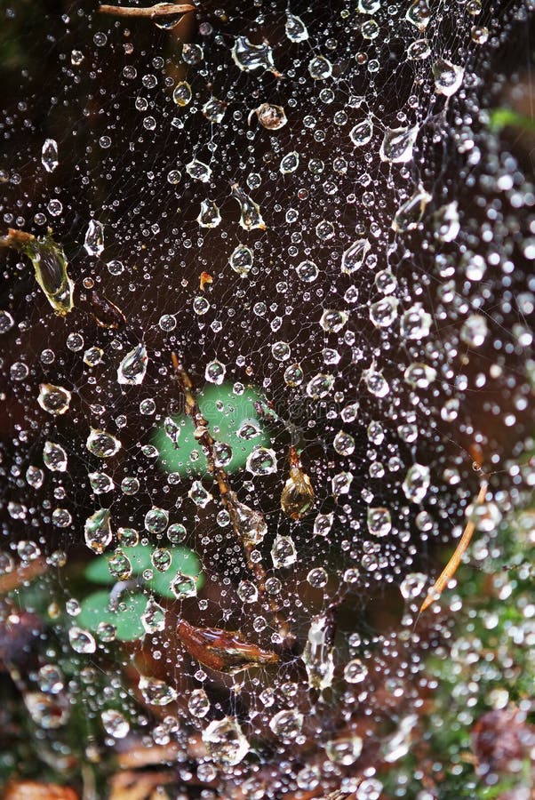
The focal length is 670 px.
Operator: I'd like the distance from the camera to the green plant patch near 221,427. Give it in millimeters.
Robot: Around 70 mm.
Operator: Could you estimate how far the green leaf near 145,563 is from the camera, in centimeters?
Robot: Approximately 7.1 cm.
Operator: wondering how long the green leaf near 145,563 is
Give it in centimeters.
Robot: close to 1.2 cm
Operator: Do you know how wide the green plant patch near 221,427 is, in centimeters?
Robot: Roughly 0.9 cm.
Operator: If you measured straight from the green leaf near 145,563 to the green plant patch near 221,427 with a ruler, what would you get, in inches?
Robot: About 0.7 in apart.
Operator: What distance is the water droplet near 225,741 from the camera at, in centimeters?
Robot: Depth: 6.8 cm.
